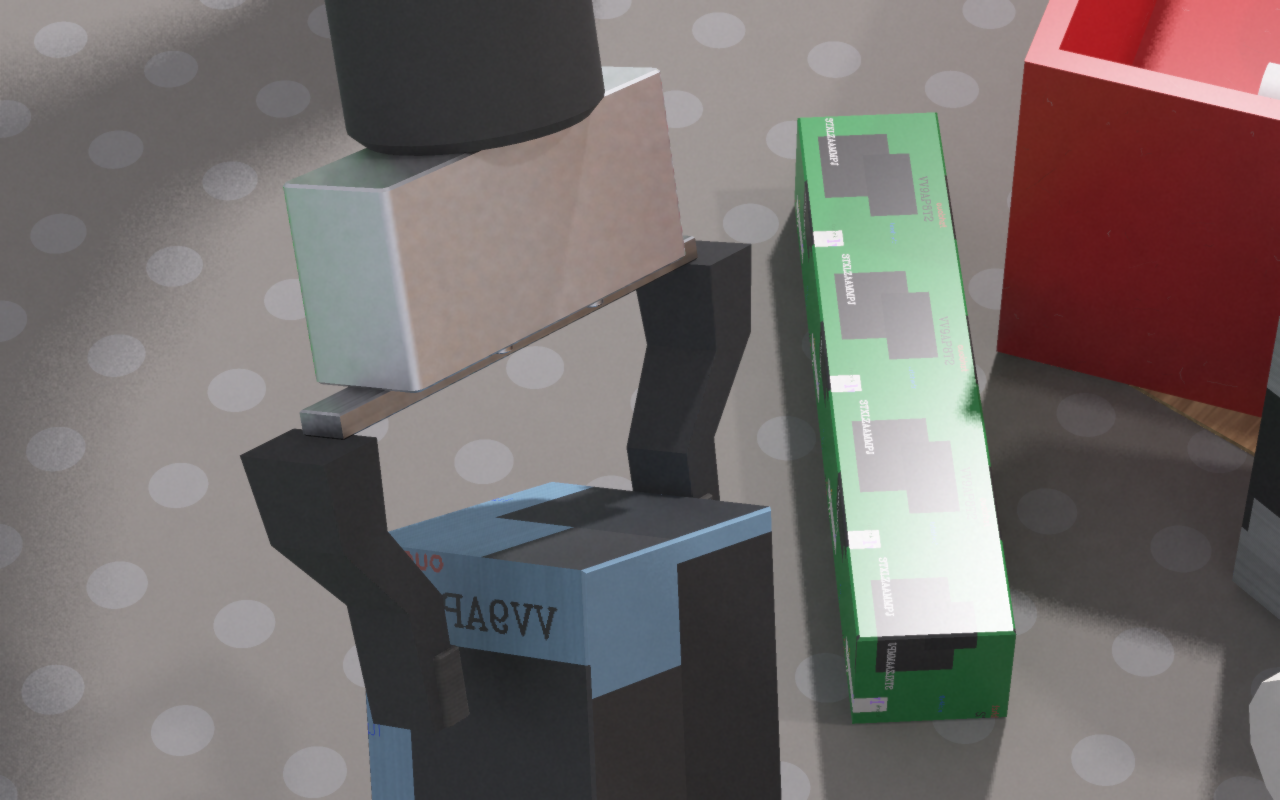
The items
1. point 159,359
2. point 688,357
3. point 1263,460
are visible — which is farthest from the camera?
point 159,359

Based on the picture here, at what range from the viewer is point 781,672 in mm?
1034

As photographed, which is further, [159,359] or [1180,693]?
[159,359]

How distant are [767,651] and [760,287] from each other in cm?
28.8

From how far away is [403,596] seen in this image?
79.2 cm

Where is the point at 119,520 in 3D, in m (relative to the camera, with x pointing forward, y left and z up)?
(1.073, 0.153, -0.035)

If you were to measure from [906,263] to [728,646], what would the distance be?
0.864ft

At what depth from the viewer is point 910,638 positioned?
993mm

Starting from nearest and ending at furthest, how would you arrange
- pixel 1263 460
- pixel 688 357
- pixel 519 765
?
pixel 519 765
pixel 688 357
pixel 1263 460

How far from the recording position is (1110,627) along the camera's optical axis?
1044 mm

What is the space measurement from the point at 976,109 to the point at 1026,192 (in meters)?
0.131

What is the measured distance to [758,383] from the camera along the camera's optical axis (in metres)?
1.108

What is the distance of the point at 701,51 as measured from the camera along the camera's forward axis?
1.207m

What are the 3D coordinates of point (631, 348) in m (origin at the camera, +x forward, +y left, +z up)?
(1.118, 0.003, 0.016)

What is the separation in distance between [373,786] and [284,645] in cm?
19.4

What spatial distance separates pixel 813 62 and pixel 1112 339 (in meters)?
0.167

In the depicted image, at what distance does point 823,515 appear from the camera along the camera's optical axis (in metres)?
1.072

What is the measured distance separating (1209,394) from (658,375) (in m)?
0.269

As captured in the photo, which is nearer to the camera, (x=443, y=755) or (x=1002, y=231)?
(x=443, y=755)

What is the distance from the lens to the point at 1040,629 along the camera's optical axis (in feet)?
3.424

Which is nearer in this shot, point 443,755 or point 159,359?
point 443,755

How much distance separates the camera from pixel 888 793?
39.59 inches

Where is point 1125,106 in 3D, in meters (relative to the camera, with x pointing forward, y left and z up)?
(1.024, -0.136, 0.082)
